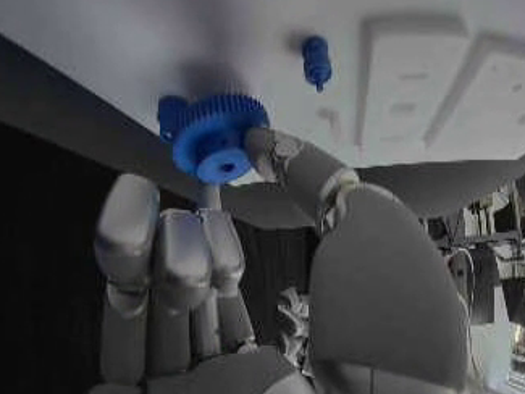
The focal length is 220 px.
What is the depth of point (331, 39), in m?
0.087
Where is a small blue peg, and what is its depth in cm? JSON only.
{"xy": [315, 60], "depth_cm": 8.8}
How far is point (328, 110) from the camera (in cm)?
14.0
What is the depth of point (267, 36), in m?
0.090
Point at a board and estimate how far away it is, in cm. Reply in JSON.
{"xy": [415, 57], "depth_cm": 8.0}
